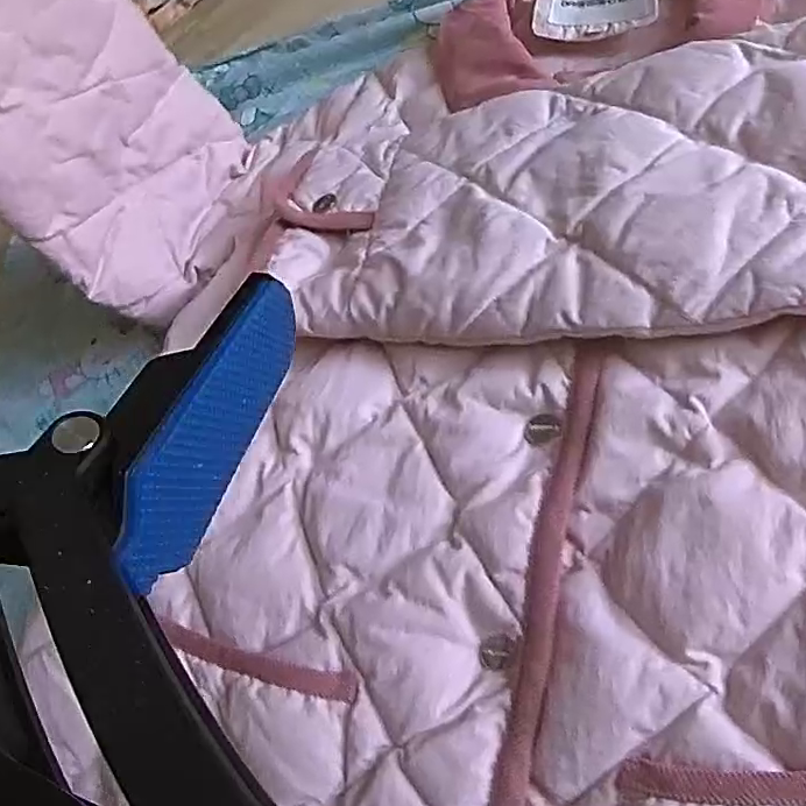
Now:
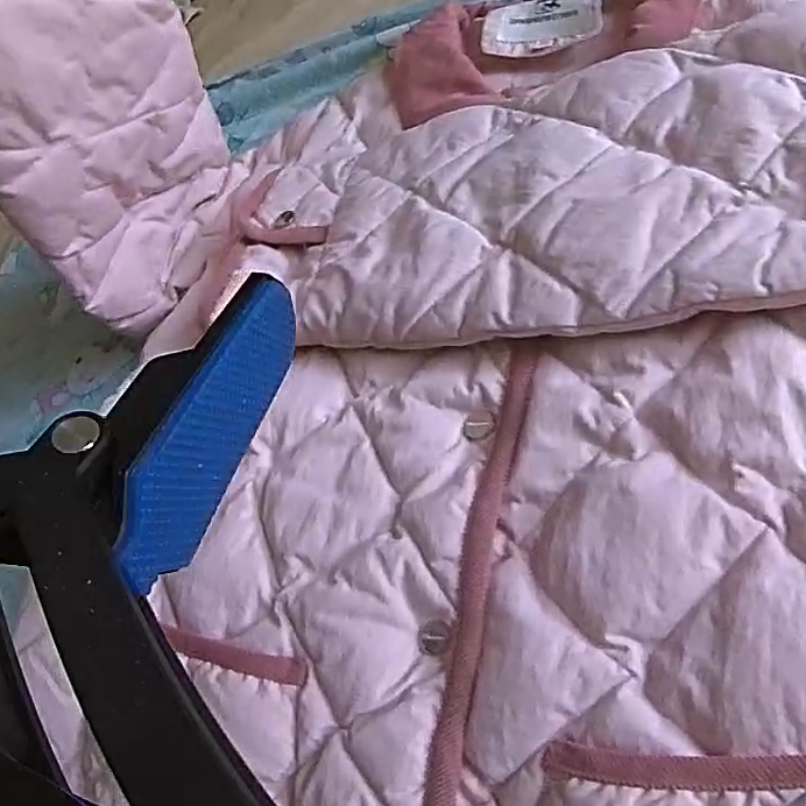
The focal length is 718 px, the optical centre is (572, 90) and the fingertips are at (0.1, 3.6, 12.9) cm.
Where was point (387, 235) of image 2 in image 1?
[441, 224]
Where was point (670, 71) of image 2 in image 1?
[740, 64]
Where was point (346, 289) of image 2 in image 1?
[398, 280]
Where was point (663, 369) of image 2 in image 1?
[739, 374]
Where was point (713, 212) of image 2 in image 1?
[792, 213]
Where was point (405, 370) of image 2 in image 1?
[460, 368]
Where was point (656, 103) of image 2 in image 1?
[727, 96]
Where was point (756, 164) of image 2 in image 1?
out of view
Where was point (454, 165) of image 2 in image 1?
[513, 153]
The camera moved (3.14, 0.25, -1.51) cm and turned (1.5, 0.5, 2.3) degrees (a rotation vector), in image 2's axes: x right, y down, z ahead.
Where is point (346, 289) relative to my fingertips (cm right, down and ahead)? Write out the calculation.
In image 1: (398, 280)
Lens distortion: too large to triangulate
Depth: about 32.5 cm
Right of the camera: about -10.9 cm
Down from the camera: about 9.6 cm
Offset = (right, down, depth) - fingertips = (-10.9, 9.6, 32.5) - (0.1, 3.6, 12.9) = (-11.0, 6.0, 19.6) cm
Between the fingers? no
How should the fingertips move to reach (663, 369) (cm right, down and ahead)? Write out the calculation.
In image 1: (739, 374)
Lens distortion: too large to triangulate
Depth: about 27.3 cm
Right of the camera: about 3.7 cm
Down from the camera: about 11.3 cm
Offset = (right, down, depth) - fingertips = (3.7, 11.3, 27.3) - (0.1, 3.6, 12.9) = (3.6, 7.7, 14.4) cm
Between the fingers? no
